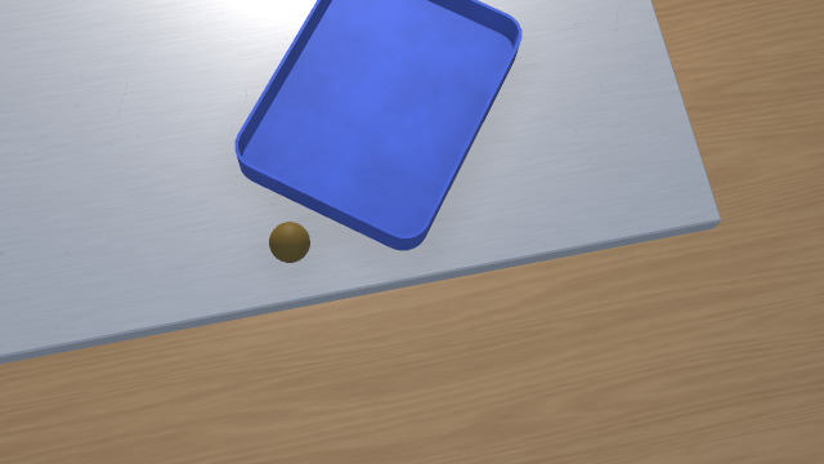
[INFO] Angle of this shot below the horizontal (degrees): 72
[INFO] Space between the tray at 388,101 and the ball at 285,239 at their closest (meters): 0.025
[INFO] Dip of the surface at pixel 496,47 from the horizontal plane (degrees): 0
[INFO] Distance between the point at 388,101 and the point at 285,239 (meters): 0.194
